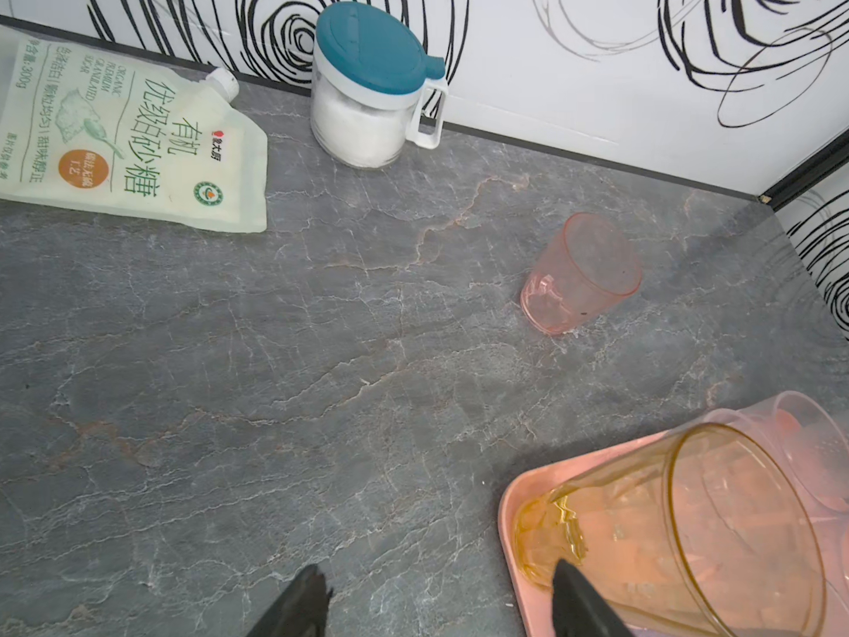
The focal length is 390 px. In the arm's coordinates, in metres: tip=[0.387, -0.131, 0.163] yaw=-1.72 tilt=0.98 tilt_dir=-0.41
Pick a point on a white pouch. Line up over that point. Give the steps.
White pouch: pixel (21, 118)
Where the gripper would land: (340, 577)
Error right in the picture ~ -0.225 m
Error up in the picture ~ 0.243 m
Picture right, in the arm's axes = (cos(yaw), sin(yaw)) = (cos(-1.72), sin(-1.72)) = (-0.149, -0.989)
Picture up, in the arm's axes = (-sin(yaw), cos(yaw)) = (0.989, -0.149)
Move = error right * picture right + error up * picture up = -0.225 * (-0.149, -0.989) + 0.243 * (0.989, -0.149) = (0.274, 0.186) m
Target = tip + move = (0.387, -0.131) + (0.274, 0.186) = (0.661, 0.055) m
Distance to move = sqrt(0.274**2 + 0.186**2) = 0.331 m
Lined up to begin with (within 0.02 m)? 0.331 >= 0.02, so no
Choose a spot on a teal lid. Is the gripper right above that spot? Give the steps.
Teal lid: pixel (369, 45)
Where the gripper would land: (340, 577)
Error right in the picture ~ -0.026 m (measured in the arm's xy plane; from this camera angle, the point appears right of the landing spot)
Error up in the picture ~ 0.329 m
Picture right, in the arm's axes = (cos(yaw), sin(yaw)) = (cos(-1.72), sin(-1.72)) = (-0.149, -0.989)
Picture up, in the arm's axes = (-sin(yaw), cos(yaw)) = (0.989, -0.149)
Move = error right * picture right + error up * picture up = -0.026 * (-0.149, -0.989) + 0.329 * (0.989, -0.149) = (0.329, -0.023) m
Target = tip + move = (0.387, -0.131) + (0.329, -0.023) = (0.716, -0.154) m
Distance to move = sqrt(0.329**2 + (-0.023)**2) = 0.330 m
Lined up (within 0.02 m)? 0.330 >= 0.02, so no
